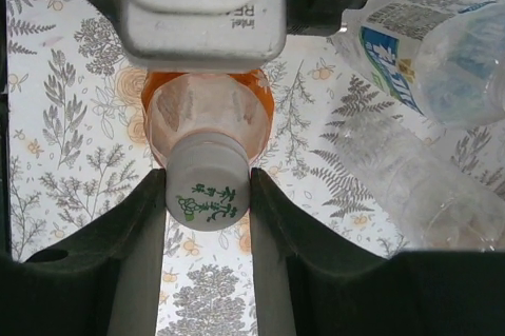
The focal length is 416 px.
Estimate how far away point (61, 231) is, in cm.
40.5
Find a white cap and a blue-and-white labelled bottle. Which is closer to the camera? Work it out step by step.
White cap: pixel (204, 196), depth ≈ 13.1 cm
Blue-and-white labelled bottle: pixel (431, 62), depth ≈ 22.2 cm
Depths: 13.1 < 22.2
Answer: white cap
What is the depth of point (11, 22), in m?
0.322
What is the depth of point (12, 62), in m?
0.334
